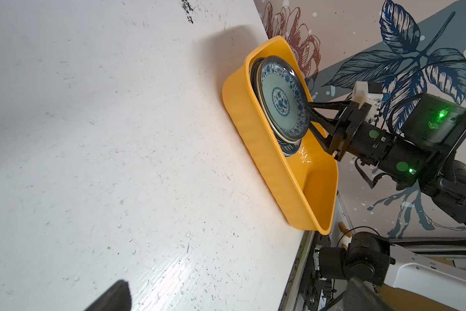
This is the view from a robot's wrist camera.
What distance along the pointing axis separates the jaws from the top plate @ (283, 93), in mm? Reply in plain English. Along the tool axis, the top plate @ (283, 93) sits beyond the tool tip by 388 mm.
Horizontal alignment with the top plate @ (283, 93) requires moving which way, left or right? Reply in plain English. The lateral correction needed for the top plate @ (283, 93) is to the right.
